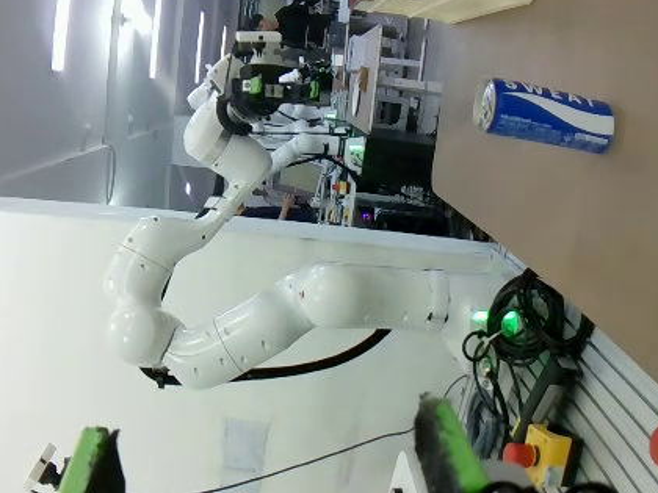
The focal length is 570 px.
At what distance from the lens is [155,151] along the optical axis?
4789mm

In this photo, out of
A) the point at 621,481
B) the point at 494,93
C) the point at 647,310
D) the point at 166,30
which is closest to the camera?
the point at 647,310

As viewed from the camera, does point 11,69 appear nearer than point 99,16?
Yes

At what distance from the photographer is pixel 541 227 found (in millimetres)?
639

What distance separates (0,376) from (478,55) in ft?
6.722

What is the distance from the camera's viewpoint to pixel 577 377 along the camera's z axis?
29.39 inches

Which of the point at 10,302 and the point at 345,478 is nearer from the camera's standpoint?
the point at 10,302

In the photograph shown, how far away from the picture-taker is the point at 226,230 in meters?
1.754

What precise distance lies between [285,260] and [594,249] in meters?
1.346

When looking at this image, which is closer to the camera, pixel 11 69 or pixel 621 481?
pixel 621 481

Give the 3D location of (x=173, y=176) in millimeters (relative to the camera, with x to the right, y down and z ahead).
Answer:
(-1535, -708, 5378)

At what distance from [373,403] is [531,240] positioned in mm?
1593

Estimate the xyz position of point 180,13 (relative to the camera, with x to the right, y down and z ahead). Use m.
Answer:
(-1.272, -2.084, 4.558)

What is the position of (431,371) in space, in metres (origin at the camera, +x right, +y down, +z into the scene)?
(0.402, 0.480, 2.110)

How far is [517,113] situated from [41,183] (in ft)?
9.269

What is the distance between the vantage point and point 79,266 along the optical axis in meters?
1.836

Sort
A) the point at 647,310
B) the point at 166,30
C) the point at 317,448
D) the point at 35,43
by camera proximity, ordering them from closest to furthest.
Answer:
the point at 647,310
the point at 317,448
the point at 35,43
the point at 166,30

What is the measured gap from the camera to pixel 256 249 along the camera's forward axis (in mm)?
1781

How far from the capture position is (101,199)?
364.2cm

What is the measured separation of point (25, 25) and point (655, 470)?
286.9cm

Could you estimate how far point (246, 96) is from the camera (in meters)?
0.931

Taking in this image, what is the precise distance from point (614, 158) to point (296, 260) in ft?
4.516

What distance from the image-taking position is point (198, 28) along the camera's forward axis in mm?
5194
